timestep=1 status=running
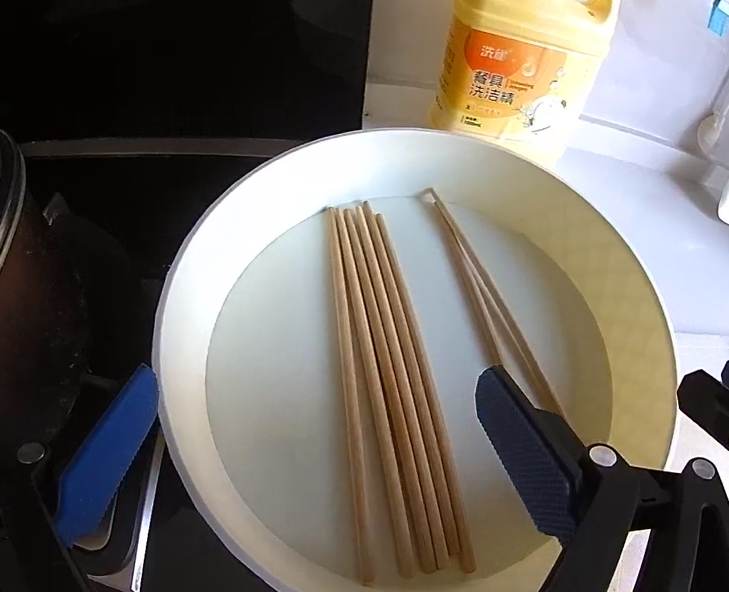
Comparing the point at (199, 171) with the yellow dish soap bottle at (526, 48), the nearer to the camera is the yellow dish soap bottle at (526, 48).
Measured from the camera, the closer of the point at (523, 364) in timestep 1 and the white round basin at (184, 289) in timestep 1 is the white round basin at (184, 289) in timestep 1.
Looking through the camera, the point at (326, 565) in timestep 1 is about 169mm away.
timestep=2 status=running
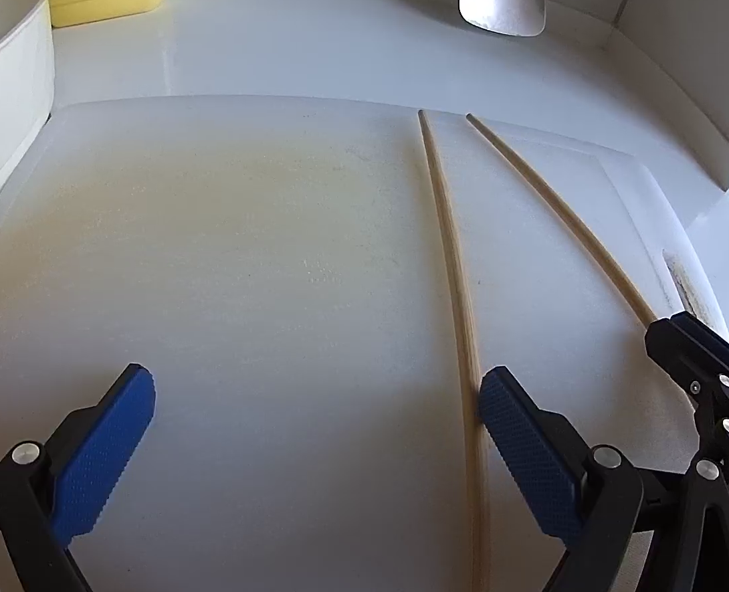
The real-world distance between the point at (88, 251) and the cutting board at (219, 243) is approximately 53mm.
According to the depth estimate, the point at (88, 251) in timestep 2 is 130mm from the camera.
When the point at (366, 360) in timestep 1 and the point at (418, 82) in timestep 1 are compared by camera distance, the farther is the point at (418, 82) in timestep 1.
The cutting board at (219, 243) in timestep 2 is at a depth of 142mm.
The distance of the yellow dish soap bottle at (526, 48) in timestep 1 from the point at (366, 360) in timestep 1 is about 252mm.
